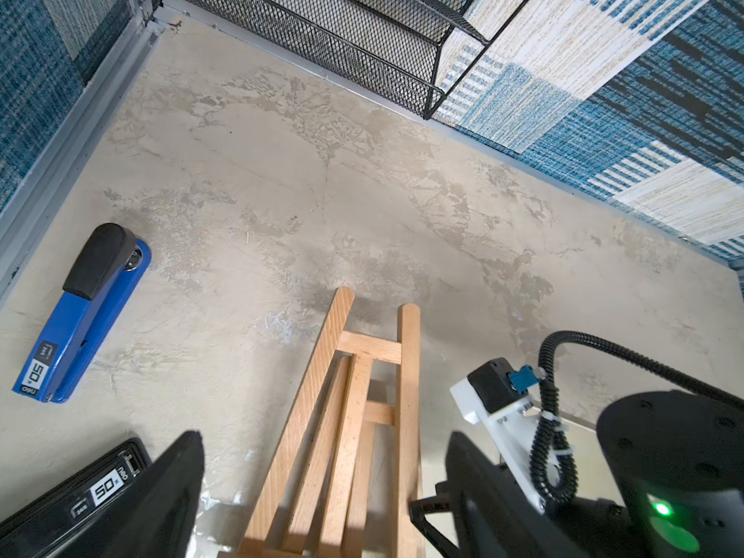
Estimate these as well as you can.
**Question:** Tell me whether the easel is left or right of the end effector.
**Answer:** right

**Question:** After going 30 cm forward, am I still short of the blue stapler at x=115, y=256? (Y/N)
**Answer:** N

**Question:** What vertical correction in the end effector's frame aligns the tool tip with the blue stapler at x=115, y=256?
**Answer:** down by 2.4 cm

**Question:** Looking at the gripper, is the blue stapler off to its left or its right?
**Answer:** left

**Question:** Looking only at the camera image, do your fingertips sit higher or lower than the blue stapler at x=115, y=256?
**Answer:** lower

